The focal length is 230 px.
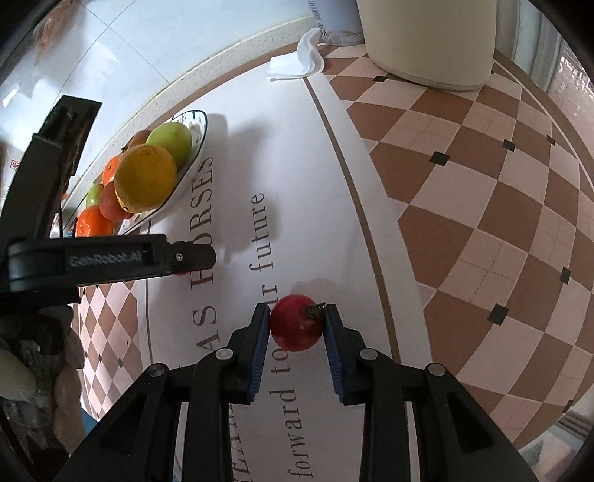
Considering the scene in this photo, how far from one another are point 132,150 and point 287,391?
23.0 cm

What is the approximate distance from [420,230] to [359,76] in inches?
7.20

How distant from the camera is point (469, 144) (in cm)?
13.2

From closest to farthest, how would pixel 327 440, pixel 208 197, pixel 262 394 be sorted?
pixel 327 440
pixel 262 394
pixel 208 197

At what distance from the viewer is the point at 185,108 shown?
0.30 metres

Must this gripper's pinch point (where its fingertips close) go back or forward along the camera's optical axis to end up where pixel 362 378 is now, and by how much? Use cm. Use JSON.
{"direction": "back", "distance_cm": 6.1}

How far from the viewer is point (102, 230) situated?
22.5 cm

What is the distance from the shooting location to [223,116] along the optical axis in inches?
9.54

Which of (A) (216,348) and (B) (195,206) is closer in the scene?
(A) (216,348)

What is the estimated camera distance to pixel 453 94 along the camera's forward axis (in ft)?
0.48

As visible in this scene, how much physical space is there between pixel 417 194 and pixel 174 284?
0.22 metres

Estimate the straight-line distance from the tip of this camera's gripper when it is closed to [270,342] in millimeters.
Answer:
37

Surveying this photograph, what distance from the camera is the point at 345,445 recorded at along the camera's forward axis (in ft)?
0.36

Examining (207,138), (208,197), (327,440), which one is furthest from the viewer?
(207,138)

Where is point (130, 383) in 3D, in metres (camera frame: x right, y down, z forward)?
(-0.202, 0.162, 0.191)

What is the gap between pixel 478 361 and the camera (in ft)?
0.32

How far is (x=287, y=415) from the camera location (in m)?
0.13

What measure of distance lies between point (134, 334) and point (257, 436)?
0.18 metres

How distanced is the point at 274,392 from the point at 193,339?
83 millimetres

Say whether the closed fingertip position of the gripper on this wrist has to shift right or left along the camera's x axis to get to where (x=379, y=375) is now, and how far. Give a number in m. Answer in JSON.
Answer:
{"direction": "right", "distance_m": 0.026}

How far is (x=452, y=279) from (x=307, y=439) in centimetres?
14.5

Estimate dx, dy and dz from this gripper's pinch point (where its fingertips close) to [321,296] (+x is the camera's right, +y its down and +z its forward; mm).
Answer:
(16, -8, 17)

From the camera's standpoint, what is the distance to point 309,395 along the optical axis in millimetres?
130

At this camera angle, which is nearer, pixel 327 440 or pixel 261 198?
pixel 327 440

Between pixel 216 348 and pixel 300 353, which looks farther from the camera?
pixel 216 348

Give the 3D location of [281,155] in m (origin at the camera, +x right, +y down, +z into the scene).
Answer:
(-0.012, -0.085, 0.189)

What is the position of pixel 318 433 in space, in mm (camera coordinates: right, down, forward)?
(16, 124, 120)
